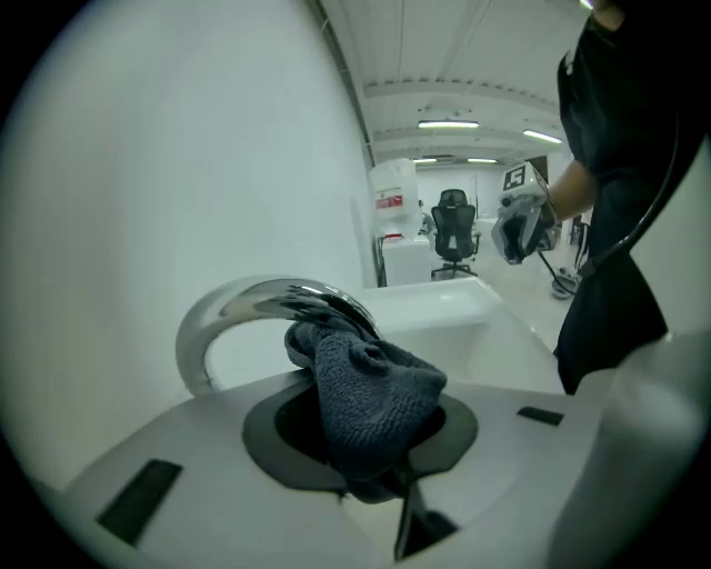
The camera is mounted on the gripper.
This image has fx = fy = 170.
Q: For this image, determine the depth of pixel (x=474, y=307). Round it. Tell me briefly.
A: Close to 0.43 meters.
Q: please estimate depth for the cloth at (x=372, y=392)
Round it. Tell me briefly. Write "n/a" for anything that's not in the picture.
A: 0.06 meters from the camera.
